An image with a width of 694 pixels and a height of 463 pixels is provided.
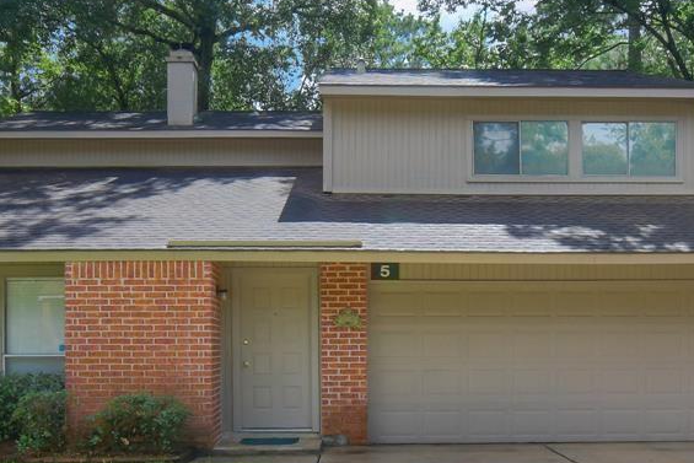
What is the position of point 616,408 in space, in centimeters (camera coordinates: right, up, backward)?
(357, -238, -1112)

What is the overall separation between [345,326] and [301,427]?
152 centimetres

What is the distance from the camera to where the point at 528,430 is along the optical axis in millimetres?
10937

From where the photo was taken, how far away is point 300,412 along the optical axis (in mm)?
10659

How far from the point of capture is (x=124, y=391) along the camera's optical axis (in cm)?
930

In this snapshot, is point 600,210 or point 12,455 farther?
point 600,210

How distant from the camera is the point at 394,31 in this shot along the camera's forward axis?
2816 cm

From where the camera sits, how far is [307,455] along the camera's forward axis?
9386mm

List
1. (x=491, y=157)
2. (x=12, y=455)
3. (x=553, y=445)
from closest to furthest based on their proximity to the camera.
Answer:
(x=12, y=455) < (x=553, y=445) < (x=491, y=157)

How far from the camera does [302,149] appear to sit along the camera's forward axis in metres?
14.1

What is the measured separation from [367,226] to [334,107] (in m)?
2.60

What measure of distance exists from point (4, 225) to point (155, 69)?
11660 millimetres

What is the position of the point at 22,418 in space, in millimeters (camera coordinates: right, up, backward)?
(-3741, -2153, -9004)

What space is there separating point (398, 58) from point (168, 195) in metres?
17.5

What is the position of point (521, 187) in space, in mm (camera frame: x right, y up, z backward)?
(2565, 639, -12441)

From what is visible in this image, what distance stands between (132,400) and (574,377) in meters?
5.86

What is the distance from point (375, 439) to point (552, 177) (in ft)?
15.7

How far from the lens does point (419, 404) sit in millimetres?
10811

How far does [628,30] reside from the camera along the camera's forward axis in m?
21.2

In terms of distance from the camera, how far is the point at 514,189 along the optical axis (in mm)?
12421

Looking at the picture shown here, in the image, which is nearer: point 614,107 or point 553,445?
point 553,445

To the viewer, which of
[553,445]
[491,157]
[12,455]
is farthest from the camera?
[491,157]

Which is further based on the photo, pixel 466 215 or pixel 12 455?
pixel 466 215
